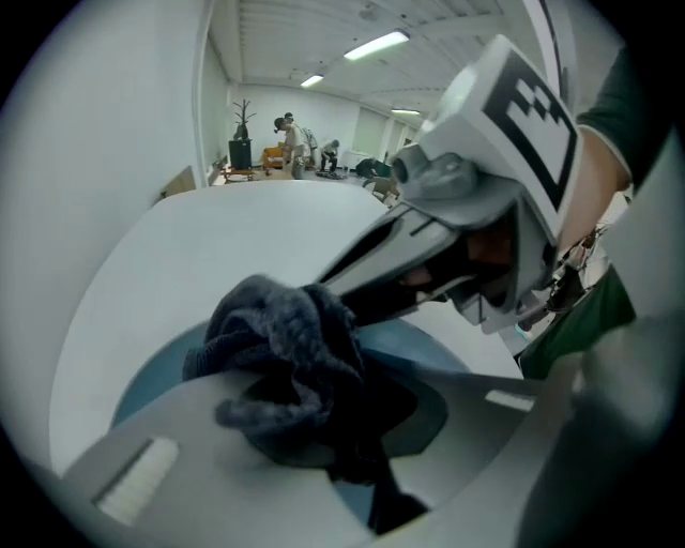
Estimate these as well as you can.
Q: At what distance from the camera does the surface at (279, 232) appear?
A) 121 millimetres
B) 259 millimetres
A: B) 259 millimetres
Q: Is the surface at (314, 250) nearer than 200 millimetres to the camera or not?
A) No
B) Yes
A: A) No
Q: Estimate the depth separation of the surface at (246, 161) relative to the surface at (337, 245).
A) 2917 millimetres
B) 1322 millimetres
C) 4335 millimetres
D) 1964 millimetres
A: D) 1964 millimetres
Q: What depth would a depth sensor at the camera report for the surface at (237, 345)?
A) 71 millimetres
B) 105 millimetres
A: A) 71 millimetres
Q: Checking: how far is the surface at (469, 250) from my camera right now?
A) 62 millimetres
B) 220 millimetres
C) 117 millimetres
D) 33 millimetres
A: A) 62 millimetres
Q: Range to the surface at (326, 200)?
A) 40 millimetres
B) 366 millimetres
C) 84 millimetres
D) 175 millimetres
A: B) 366 millimetres
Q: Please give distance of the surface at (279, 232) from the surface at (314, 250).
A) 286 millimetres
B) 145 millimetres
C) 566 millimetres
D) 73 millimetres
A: D) 73 millimetres
